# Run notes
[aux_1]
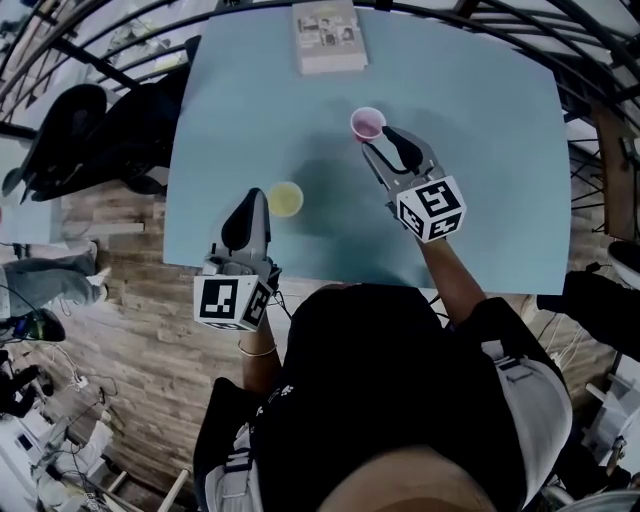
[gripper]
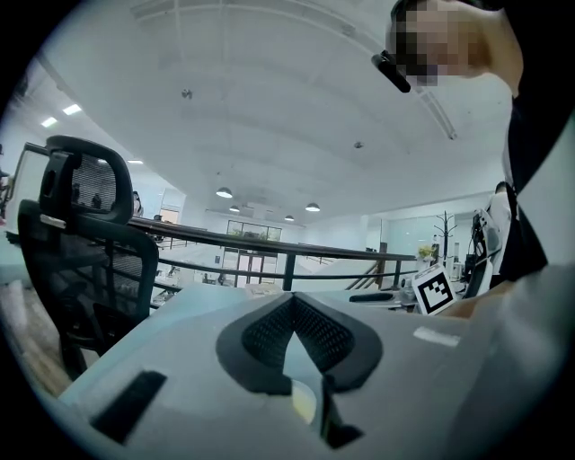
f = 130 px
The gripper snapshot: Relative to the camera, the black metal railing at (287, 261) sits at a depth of 1.0m.
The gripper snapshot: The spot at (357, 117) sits 2.2m from the camera.
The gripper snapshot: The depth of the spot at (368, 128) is 2.3m.
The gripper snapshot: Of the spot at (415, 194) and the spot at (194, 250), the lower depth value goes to the spot at (415, 194).
